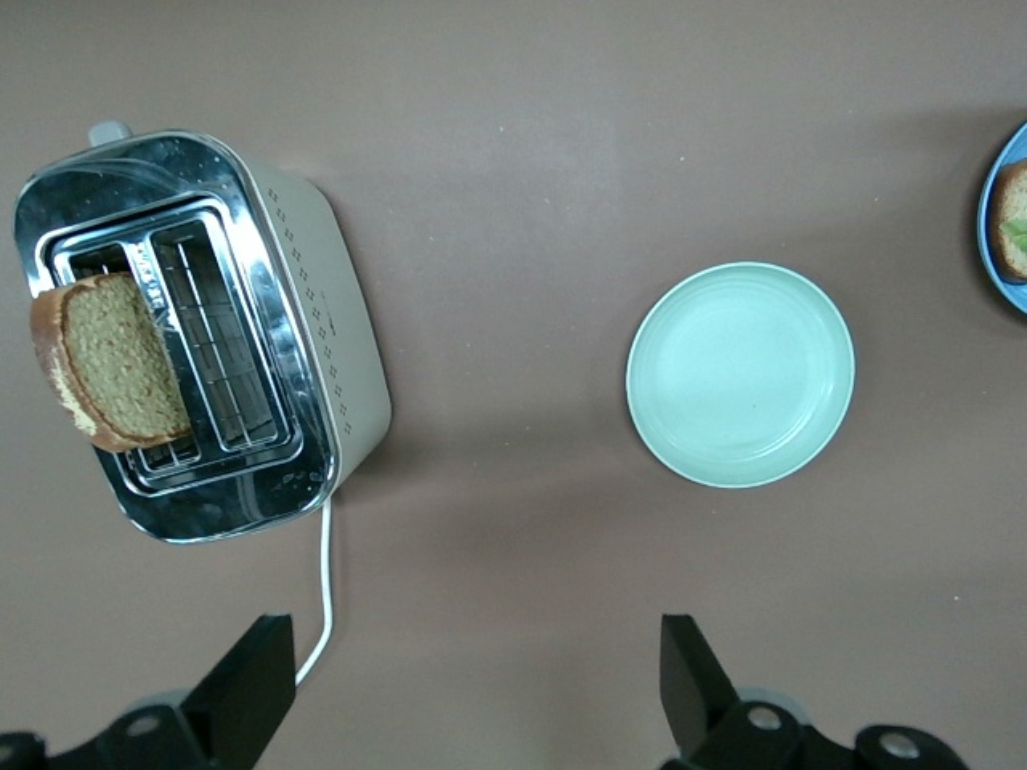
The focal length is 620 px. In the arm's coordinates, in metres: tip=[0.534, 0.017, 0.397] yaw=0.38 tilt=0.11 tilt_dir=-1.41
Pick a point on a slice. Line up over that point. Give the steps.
Slice: at (101, 353)
Going straight down, the gripper lands at: (518, 372)
Gap right in the picture ≈ -0.233 m
Gap up in the picture ≈ 0.049 m
Picture right, in the arm's axes = (cos(yaw), sin(yaw)) = (cos(0.38), sin(0.38)) = (0.929, 0.371)
Picture up, in the arm's axes = (-sin(yaw), cos(yaw)) = (-0.371, 0.929)
Move = gap right × picture right + gap up × picture up = -0.233 × (0.929, 0.371) + 0.049 × (-0.371, 0.929) = (-0.235, -0.041) m
Target = tip + move = (0.534, 0.017) + (-0.235, -0.041) = (0.299, -0.024) m
Distance to move = √((-0.235)² + (-0.041)²) = 0.239 m
Lined up before moving (within 0.02 m)? 0.239 ≥ 0.02, so no
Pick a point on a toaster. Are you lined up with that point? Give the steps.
Toaster: at (230, 241)
Going straight down, the gripper lands at: (518, 372)
Gap right in the picture ≈ -0.164 m
Gap up in the picture ≈ 0.112 m
Picture right, in the arm's axes = (cos(yaw), sin(yaw)) = (cos(0.38), sin(0.38)) = (0.929, 0.371)
Picture up, in the arm's axes = (-sin(yaw), cos(yaw)) = (-0.371, 0.929)
Move = gap right × picture right + gap up × picture up = -0.164 × (0.929, 0.371) + 0.112 × (-0.371, 0.929) = (-0.194, 0.043) m
Target = tip + move = (0.534, 0.017) + (-0.194, 0.043) = (0.340, 0.060) m
Distance to move = √((-0.194)² + 0.043²) = 0.199 m
Lined up (within 0.02 m)? 0.199 ≥ 0.02, so no
